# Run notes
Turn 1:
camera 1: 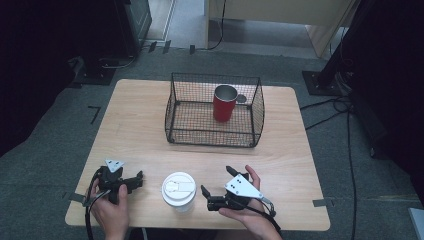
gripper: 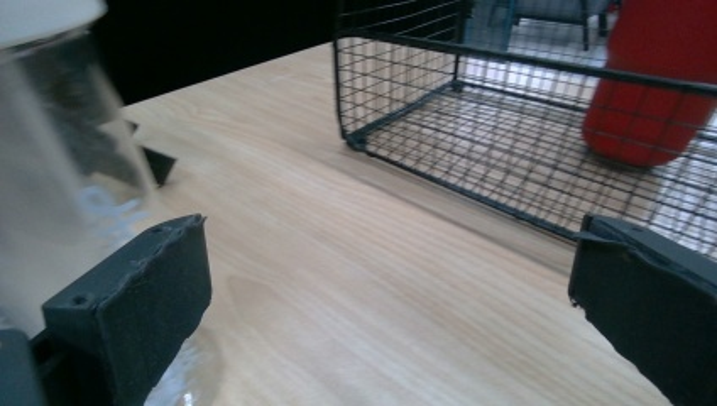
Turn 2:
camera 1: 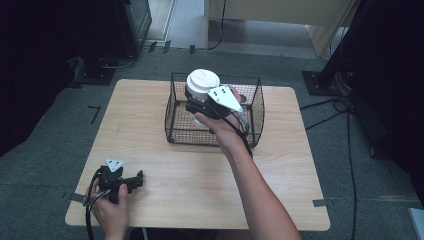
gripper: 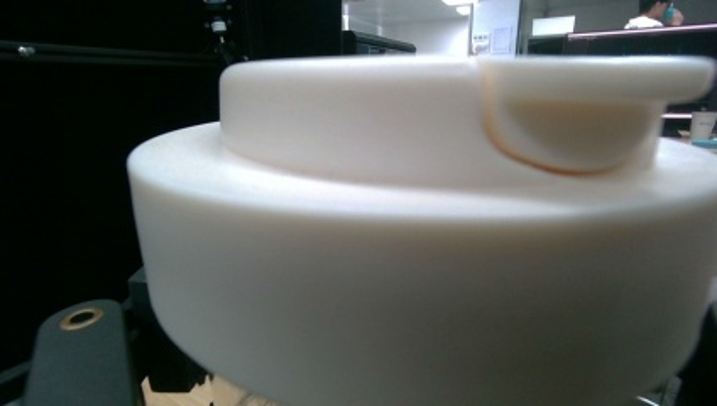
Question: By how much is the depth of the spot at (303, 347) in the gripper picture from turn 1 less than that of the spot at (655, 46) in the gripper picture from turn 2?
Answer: 48.5 inches

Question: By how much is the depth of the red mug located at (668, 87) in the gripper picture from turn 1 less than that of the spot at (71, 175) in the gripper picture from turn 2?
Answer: 29.7 inches

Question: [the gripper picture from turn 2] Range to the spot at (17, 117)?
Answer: 31.8 inches

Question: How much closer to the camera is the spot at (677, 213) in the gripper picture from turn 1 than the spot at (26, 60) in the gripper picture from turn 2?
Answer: 22.2 inches

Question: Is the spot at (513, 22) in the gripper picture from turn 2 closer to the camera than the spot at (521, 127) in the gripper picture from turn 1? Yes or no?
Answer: no

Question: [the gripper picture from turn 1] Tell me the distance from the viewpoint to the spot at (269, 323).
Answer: 7.4 inches

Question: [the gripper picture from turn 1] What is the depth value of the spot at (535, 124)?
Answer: 14.1 inches

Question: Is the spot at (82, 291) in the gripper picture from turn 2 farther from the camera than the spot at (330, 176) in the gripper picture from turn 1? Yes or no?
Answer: yes

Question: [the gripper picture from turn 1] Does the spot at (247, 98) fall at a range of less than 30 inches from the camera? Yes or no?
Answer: yes

